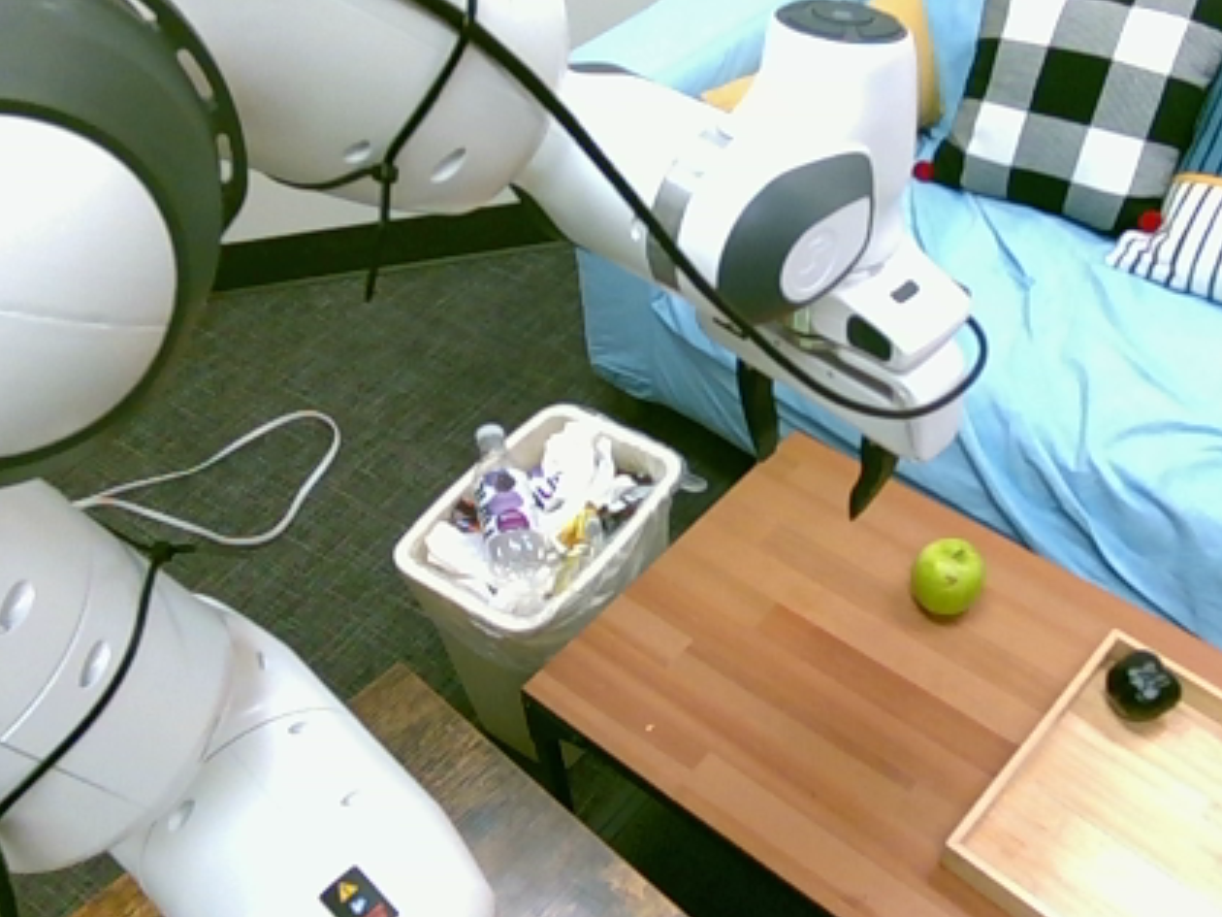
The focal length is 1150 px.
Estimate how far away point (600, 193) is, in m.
0.60
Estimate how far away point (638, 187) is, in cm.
58.8
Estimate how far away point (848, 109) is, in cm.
58.3
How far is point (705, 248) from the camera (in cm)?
57.3
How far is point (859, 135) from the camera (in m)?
0.59
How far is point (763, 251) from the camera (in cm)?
56.4
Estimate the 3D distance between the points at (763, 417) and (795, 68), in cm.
30.5
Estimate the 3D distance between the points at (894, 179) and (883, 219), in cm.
2.7
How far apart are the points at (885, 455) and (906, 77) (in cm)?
26.4
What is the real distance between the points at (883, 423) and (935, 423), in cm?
3.7
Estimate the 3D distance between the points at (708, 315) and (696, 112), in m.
0.23
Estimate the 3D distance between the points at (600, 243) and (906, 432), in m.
0.23
